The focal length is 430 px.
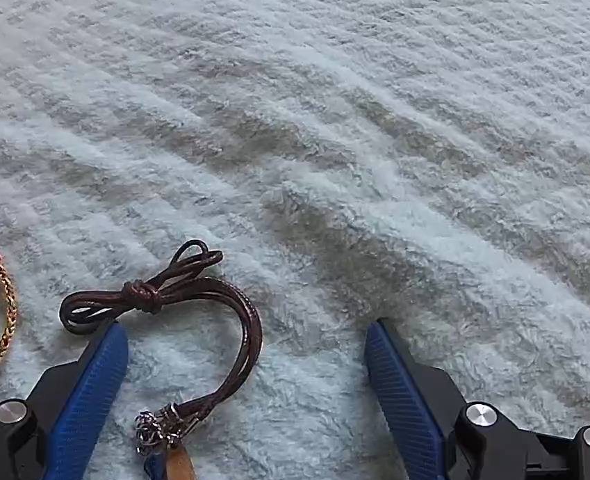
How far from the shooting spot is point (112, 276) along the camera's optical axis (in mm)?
130

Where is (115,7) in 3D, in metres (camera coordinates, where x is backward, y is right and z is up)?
(-0.227, -0.111, 0.149)

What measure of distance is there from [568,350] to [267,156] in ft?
0.396

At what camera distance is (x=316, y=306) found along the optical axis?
0.121m

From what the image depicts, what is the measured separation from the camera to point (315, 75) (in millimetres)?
171

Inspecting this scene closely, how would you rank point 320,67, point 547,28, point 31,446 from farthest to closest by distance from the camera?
point 547,28 > point 320,67 > point 31,446

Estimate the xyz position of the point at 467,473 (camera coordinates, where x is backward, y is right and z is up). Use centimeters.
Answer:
(-6.7, 3.3, -4.3)

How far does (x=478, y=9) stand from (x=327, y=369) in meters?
0.220

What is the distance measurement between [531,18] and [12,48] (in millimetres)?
334

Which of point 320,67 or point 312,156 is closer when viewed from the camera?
point 312,156

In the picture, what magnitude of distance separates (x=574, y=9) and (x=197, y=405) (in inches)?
12.84

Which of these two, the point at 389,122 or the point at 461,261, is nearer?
the point at 461,261

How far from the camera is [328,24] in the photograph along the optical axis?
0.641 feet

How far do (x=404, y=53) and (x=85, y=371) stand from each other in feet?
0.594

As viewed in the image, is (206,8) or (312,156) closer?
(312,156)

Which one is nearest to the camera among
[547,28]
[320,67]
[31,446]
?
[31,446]

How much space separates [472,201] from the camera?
0.138 meters

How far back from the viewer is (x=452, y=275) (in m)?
0.123

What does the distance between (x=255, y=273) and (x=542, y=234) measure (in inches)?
3.88

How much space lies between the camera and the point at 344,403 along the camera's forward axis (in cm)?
10.7

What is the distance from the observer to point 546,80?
176mm

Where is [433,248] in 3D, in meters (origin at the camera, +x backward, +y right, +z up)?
(-0.127, 0.043, -0.003)

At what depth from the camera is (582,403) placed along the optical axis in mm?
99
